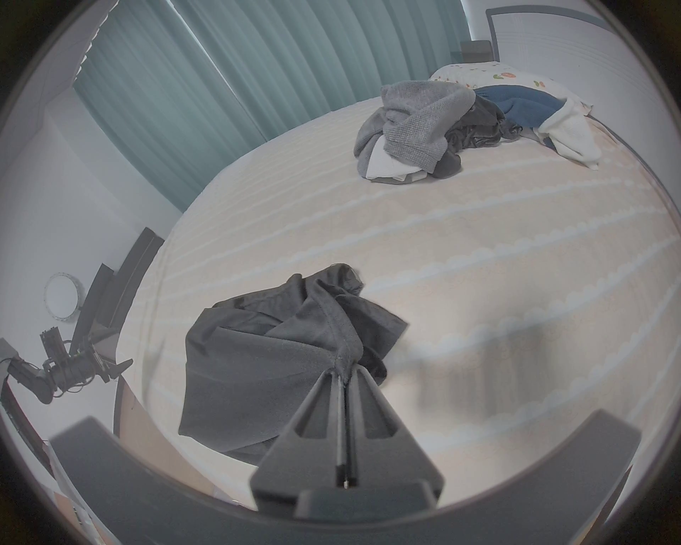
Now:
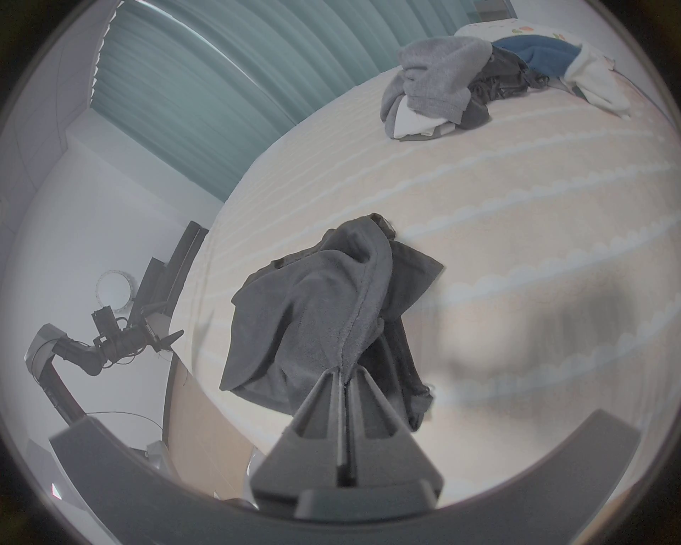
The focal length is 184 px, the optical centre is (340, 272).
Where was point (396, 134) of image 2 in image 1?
[368, 175]
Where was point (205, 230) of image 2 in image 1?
[160, 240]
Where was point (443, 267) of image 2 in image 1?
[407, 325]
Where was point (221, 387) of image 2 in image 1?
[180, 432]
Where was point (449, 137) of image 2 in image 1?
[420, 184]
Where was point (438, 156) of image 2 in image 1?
[408, 205]
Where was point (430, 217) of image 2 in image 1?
[398, 271]
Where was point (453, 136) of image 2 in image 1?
[424, 183]
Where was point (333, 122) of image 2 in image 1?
[304, 147]
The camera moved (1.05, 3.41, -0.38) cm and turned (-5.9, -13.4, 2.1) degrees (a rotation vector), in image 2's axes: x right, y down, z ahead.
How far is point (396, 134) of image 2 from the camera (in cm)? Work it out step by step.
Same point in image 1: (368, 175)
Lens distortion: too large to triangulate
Depth ≈ 25.2 cm
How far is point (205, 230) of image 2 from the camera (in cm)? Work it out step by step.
Same point in image 1: (160, 240)
Lens distortion: too large to triangulate
Depth ≈ 207.6 cm
